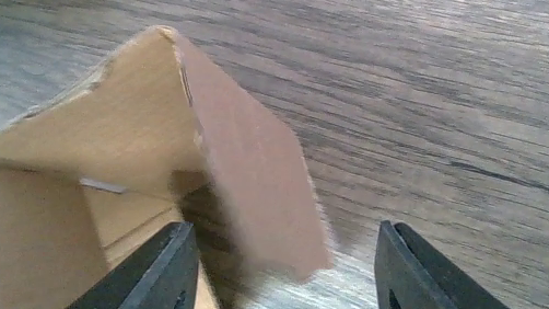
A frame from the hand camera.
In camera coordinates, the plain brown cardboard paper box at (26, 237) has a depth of 4.5 inches.
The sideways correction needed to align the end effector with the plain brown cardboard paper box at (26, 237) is 2.7 inches left.
